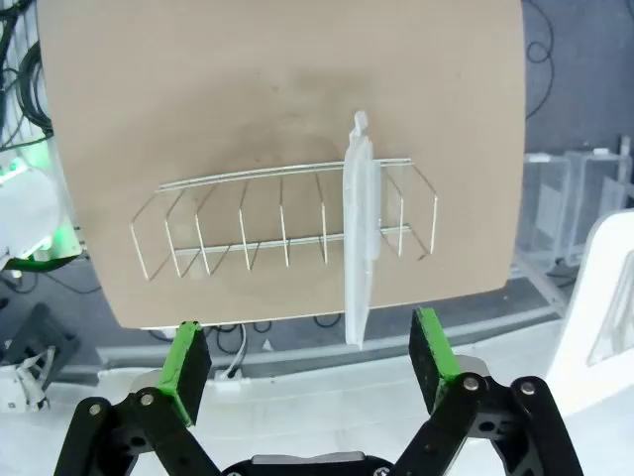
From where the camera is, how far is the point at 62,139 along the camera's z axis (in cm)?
36.7

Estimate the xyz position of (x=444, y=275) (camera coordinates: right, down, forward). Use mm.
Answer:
(167, 42, 470)

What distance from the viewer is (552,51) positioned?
102.9 cm

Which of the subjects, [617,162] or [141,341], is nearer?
[617,162]

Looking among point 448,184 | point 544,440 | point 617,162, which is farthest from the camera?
point 617,162

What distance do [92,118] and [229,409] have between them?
4.909 ft

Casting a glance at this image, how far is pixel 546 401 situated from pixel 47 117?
2.307 ft

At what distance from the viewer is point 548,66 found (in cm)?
106.0

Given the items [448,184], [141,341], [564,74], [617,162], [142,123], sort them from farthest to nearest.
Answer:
[141,341], [617,162], [564,74], [448,184], [142,123]

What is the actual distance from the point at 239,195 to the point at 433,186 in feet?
0.762

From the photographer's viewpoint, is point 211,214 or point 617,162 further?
point 617,162

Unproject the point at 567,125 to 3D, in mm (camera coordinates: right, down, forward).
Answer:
(993, -481, 1162)

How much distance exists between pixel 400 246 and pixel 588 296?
43.0cm

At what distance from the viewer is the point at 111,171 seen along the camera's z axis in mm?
391

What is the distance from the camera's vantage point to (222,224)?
16.88 inches

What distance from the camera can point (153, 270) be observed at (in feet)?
1.488

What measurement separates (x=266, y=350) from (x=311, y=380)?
0.837 feet

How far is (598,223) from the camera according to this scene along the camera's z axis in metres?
0.490

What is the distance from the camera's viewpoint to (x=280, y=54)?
1.145 ft

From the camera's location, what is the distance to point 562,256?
138.8 centimetres

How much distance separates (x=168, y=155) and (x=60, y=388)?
2.306m

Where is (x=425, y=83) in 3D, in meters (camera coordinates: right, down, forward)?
(0.117, -0.180, 0.364)
